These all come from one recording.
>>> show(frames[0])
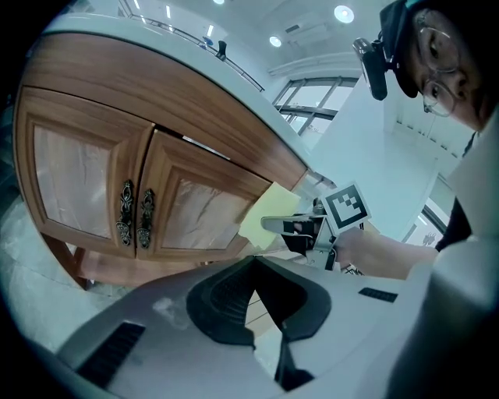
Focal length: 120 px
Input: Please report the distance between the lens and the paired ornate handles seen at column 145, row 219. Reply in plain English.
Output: Along the camera's viewing axis, the paired ornate handles seen at column 145, row 219 are 5.9 in out.
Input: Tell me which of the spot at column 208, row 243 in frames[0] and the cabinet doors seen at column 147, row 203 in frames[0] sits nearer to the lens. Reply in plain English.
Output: Measured from the camera, the closer of the spot at column 208, row 243 in frames[0] and the cabinet doors seen at column 147, row 203 in frames[0] is the cabinet doors seen at column 147, row 203 in frames[0].
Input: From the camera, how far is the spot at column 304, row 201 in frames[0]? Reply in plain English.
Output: Along the camera's viewing axis, the spot at column 304, row 201 in frames[0] is 82.4 in out.
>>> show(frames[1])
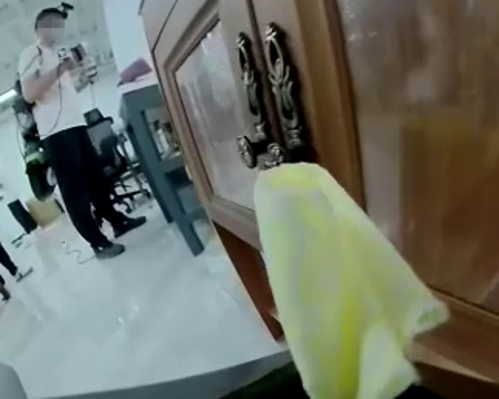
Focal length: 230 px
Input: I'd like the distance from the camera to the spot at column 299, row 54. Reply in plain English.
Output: The spot at column 299, row 54 sits 4.3 in from the camera.
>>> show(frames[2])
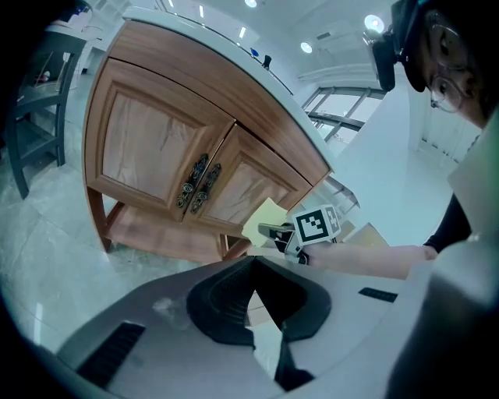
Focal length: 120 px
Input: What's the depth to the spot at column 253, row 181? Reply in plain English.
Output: From where the picture was taken, the spot at column 253, row 181 is about 10.8 in away.
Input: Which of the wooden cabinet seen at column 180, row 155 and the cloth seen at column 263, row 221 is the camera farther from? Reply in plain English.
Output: Of the wooden cabinet seen at column 180, row 155 and the cloth seen at column 263, row 221, the camera is farther from the cloth.
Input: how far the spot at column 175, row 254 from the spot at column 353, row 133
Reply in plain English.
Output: The direct distance between the spot at column 175, row 254 and the spot at column 353, row 133 works out to 167.9 in.
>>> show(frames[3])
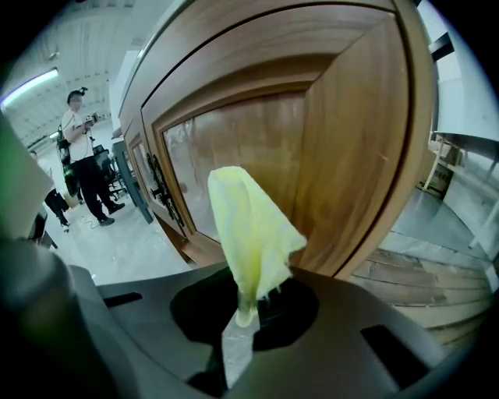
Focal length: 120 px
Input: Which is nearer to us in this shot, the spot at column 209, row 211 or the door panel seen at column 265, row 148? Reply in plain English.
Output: Checking the spot at column 209, row 211 against the door panel seen at column 265, row 148, the one with less depth is the door panel seen at column 265, row 148.
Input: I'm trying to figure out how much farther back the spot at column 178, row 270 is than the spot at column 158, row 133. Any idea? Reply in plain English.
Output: The depth of the spot at column 178, row 270 minus the depth of the spot at column 158, row 133 comes out to 17.2 in.
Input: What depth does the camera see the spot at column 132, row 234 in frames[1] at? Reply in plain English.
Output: The distance from the camera to the spot at column 132, row 234 in frames[1] is 70.5 in.
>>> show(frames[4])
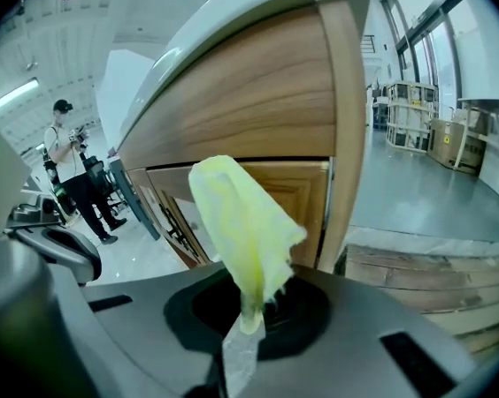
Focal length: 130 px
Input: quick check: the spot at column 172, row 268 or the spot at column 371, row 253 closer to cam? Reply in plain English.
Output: Between the spot at column 371, row 253 and the spot at column 172, row 268, the nearer to the camera turns out to be the spot at column 371, row 253.
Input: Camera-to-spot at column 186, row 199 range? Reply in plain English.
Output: Along the camera's viewing axis, the spot at column 186, row 199 is 6.6 in out.
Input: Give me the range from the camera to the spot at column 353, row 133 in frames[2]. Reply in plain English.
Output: The camera sees the spot at column 353, row 133 in frames[2] at a depth of 95.3 in.
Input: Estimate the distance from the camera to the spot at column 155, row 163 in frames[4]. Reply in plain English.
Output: Seen from the camera, the spot at column 155, row 163 in frames[4] lies at a depth of 6.5 in.
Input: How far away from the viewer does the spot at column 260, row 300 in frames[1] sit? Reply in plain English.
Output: Measured from the camera, the spot at column 260, row 300 in frames[1] is 20.5 in away.
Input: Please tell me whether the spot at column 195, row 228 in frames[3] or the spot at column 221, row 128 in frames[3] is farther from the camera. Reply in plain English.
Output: Of the spot at column 195, row 228 in frames[3] and the spot at column 221, row 128 in frames[3], the one with the larger depth is the spot at column 195, row 228 in frames[3].
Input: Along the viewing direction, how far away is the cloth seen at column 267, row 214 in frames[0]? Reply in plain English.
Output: The cloth seen at column 267, row 214 in frames[0] has a depth from the camera of 9.8 in.
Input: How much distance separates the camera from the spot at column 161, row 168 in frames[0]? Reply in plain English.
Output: From where the picture was taken, the spot at column 161, row 168 in frames[0] is about 5.0 in away.
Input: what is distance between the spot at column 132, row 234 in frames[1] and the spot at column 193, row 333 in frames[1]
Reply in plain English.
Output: Between the spot at column 132, row 234 in frames[1] and the spot at column 193, row 333 in frames[1], the distance is 50.7 in.
